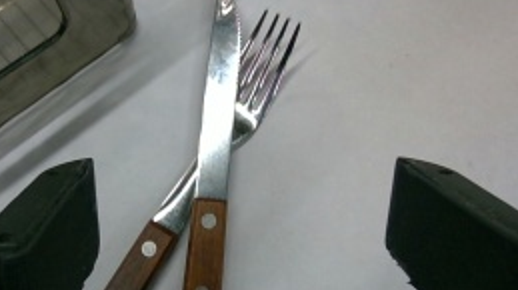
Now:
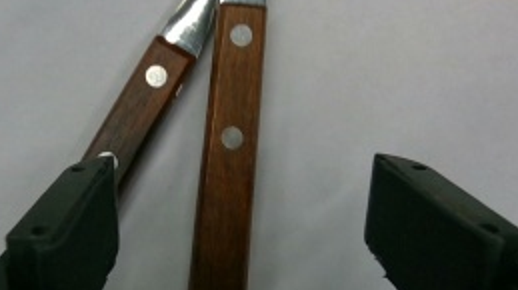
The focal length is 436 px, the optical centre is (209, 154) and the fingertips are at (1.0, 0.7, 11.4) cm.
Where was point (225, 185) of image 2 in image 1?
out of view
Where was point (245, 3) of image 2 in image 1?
[212, 198]
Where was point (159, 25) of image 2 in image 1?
[152, 211]
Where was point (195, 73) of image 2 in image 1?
[177, 246]
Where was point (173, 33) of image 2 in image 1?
[161, 217]
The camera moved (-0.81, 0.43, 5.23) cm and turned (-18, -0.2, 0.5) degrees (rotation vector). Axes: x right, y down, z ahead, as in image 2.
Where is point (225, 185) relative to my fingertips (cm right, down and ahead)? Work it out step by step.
Match in image 1: out of view, so can't triangulate
Estimated depth ≈ 11.5 cm
Right of the camera = (x - centre x) · depth / focal length = (225 - 209) · 11.5 / 436 = 0.4 cm
Down from the camera = (y - centre y) · depth / focal length = (185 - 154) · 11.5 / 436 = 0.8 cm
Offset = (right, down, depth) - fingertips = (0.4, 0.8, 11.5) - (1.0, 0.7, 11.4) = (-0.6, 0.1, 0.1) cm
Would closing now pinch that exact spot? yes
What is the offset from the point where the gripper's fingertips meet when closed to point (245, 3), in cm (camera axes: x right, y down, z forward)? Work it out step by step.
Match in image 1: (212, 198)
Lens distortion: small
Without the rotation = (212, 198) rotated by (18, 0.2, -0.5) degrees = (213, 59)
Shift in y = 59 - 3 = 56 px
Pixels from centre = 59 - 154 = -95 px
Depth = (focal length · move down - pixels from centre · move ahead) / shift = (436 · 0.43 - (-95) · 5.23) / 56 = (187.48 - (-496.85)) / 56 = 684.33 / 56 = 12.2 cm
Right of the camera = (x - centre x) · depth / focal length = (245 - 209) · 12.2 / 436 = 1.0 cm
Down from the camera = (y - centre y) · depth / focal length = (3 - 154) · 12.2 / 436 = -4.2 cm
Offset = (right, down, depth) - fingertips = (1.0, -4.2, 12.2) - (1.0, 0.7, 11.4) = (0.0, -4.9, 0.8) cm
Would closing now pinch that exact spot? no
